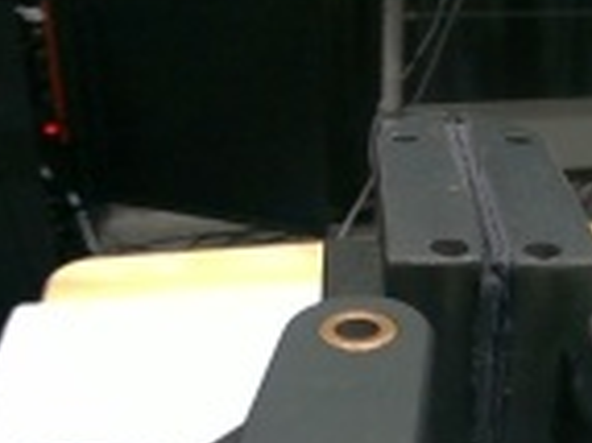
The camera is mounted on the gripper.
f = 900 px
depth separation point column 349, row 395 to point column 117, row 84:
2.09 metres
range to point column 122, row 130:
2.20 metres
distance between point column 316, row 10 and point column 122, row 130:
0.57 metres
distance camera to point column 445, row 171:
0.11 metres
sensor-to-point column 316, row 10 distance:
1.95 metres
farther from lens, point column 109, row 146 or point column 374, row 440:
point column 109, row 146
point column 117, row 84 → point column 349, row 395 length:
2.15 metres
